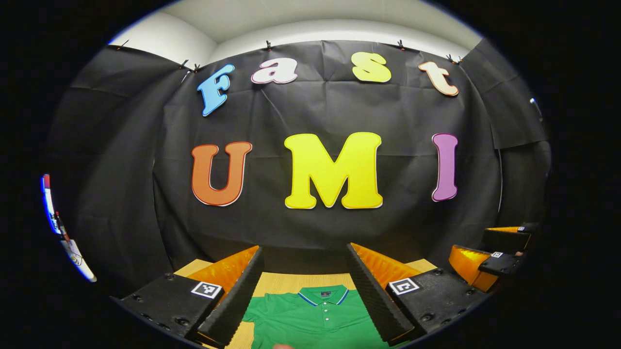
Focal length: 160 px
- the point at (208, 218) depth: 516mm
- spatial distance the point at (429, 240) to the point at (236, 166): 847mm
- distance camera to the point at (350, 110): 476mm
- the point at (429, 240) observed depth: 457mm
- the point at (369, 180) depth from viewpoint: 480mm
